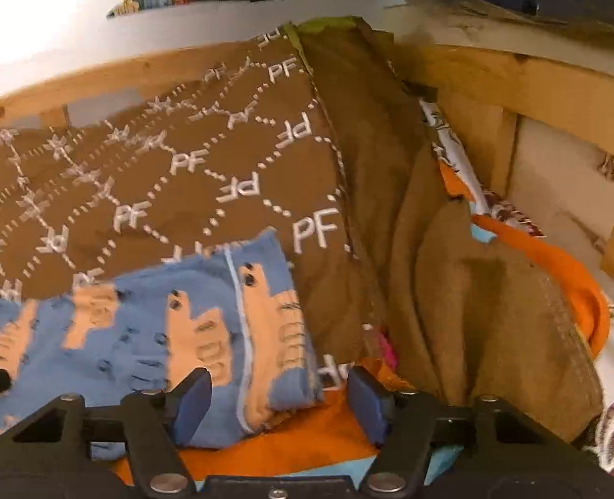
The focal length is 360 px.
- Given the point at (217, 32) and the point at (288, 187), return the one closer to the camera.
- Of the point at (217, 32) and the point at (288, 187), the lower depth value goes to the point at (288, 187).
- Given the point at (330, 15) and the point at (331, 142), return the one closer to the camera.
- Of the point at (330, 15) and the point at (331, 142), the lower depth value goes to the point at (331, 142).
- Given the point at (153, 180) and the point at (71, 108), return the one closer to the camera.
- Of the point at (153, 180) and the point at (71, 108), the lower depth value goes to the point at (153, 180).
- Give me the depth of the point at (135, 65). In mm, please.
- From the lens, the point at (135, 65) is about 484 mm away.
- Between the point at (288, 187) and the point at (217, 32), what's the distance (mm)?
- Going straight from the point at (288, 187) to the point at (217, 32) covers 445 mm.
